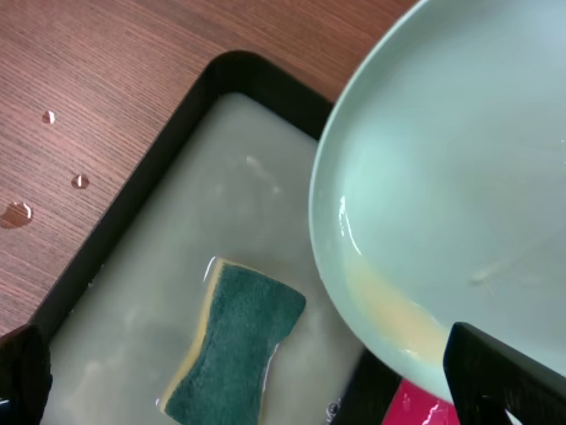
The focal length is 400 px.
| fingers to the green scouring sponge forward along the gripper's pointing direction | 11 cm |
